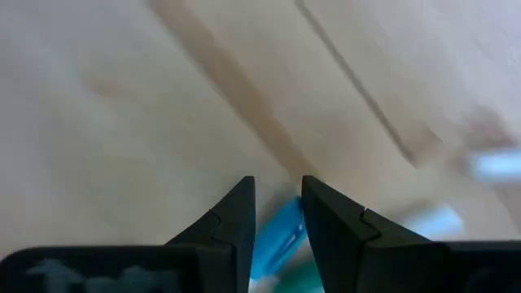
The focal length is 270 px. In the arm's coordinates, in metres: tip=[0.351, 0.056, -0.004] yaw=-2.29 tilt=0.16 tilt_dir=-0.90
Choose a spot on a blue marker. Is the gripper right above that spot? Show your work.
Blue marker: pixel (277, 236)
Where the gripper would land: (283, 185)
Gap right in the picture ~ -0.003 m
Gap up in the picture ~ -0.021 m
Picture right, in the arm's axes = (cos(yaw), sin(yaw)) = (cos(-2.29), sin(-2.29)) = (-0.659, -0.752)
Picture up, in the arm's axes = (-sin(yaw), cos(yaw)) = (0.752, -0.659)
Move = gap right * picture right + gap up * picture up = -0.003 * (-0.659, -0.752) + (-0.021) * (0.752, -0.659) = (-0.014, 0.016) m
Goal = tip + move = (0.351, 0.056) + (-0.014, 0.016) = (0.337, 0.072) m
Distance to move = sqrt((-0.014)**2 + 0.016**2) = 0.021 m
Lined up (within 0.02 m)? 0.021 >= 0.02, so no
